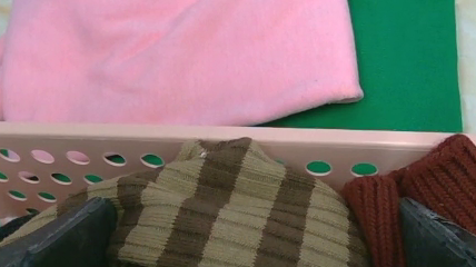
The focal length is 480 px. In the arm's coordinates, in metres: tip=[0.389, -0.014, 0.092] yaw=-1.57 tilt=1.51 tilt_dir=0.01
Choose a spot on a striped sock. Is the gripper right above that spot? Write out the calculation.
Striped sock: pixel (238, 260)
Spot straight below the gripper: (249, 211)
Gap right in the picture ≈ 0.000 m
Gap up in the picture ≈ -0.025 m
Picture right, in the arm's axes = (cos(yaw), sin(yaw)) = (cos(-1.57), sin(-1.57)) = (0.001, -1.000)
Picture up, in the arm's axes = (-sin(yaw), cos(yaw)) = (1.000, 0.001)
Move = gap right × picture right + gap up × picture up = 0.000 × (0.001, -1.000) + (-0.025) × (1.000, 0.001) = (-0.025, 0.000) m
Goal = tip + move = (0.389, -0.014) + (-0.025, 0.000) = (0.364, -0.014) m
Length of the move = √((-0.025)² + 0.000²) = 0.025 m
Lined up (within 0.02 m)? 0.025 ≥ 0.02, so no
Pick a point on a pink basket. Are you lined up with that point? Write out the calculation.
Pink basket: pixel (404, 152)
Spot straight below the gripper: (249, 211)
Gap right in the picture ≈ 0.048 m
Gap up in the picture ≈ 0.013 m
Picture right, in the arm's axes = (cos(yaw), sin(yaw)) = (cos(-1.57), sin(-1.57)) = (0.001, -1.000)
Picture up, in the arm's axes = (-sin(yaw), cos(yaw)) = (1.000, 0.001)
Move = gap right × picture right + gap up × picture up = 0.048 × (0.001, -1.000) + 0.013 × (1.000, 0.001) = (0.013, -0.048) m
Goal = tip + move = (0.389, -0.014) + (0.013, -0.048) = (0.402, -0.062) m
Length of the move = √(0.013² + (-0.048)²) = 0.050 m
Lined up (within 0.02 m)? 0.050 ≥ 0.02, so no
